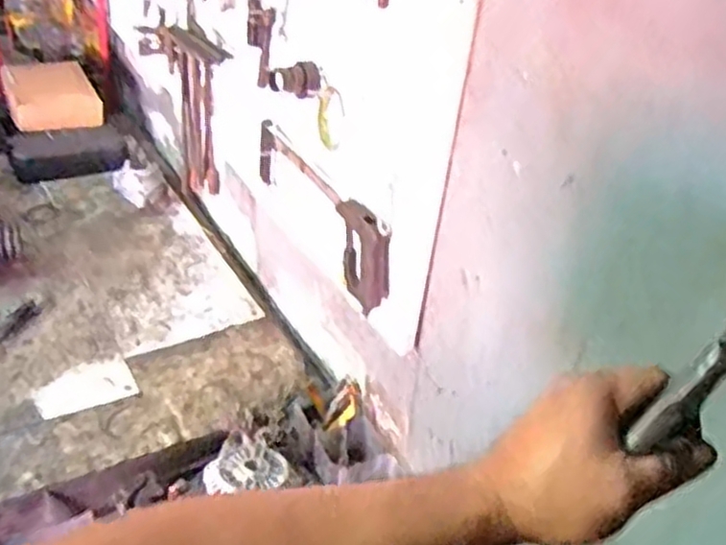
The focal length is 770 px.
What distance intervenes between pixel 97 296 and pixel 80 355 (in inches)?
6.88

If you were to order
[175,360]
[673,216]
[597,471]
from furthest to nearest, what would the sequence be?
[175,360]
[673,216]
[597,471]

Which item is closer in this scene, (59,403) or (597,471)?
(597,471)

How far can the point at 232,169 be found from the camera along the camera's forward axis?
161.4cm

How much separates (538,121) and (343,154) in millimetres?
450

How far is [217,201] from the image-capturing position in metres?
1.686

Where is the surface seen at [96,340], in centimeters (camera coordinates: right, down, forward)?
(-50.2, 12.7, 144.7)

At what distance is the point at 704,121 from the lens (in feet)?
2.150

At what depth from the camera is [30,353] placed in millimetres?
1413

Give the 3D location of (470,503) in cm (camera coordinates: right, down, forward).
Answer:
(5.8, 12.5, 41.8)

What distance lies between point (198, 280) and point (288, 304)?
0.696ft

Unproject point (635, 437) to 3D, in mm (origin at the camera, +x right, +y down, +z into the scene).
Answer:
(148, 90, 419)

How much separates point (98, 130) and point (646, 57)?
69.53 inches

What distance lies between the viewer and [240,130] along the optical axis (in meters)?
1.516

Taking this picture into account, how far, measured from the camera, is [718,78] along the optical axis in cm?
63.5

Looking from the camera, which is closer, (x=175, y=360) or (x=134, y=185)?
(x=175, y=360)

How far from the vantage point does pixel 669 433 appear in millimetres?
418

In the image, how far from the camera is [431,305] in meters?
1.105

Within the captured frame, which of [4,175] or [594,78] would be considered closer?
[594,78]

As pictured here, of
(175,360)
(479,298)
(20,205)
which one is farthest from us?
(20,205)

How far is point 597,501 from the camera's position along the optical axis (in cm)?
40.7

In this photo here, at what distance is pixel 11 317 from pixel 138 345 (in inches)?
10.15

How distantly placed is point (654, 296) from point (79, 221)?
1387 mm
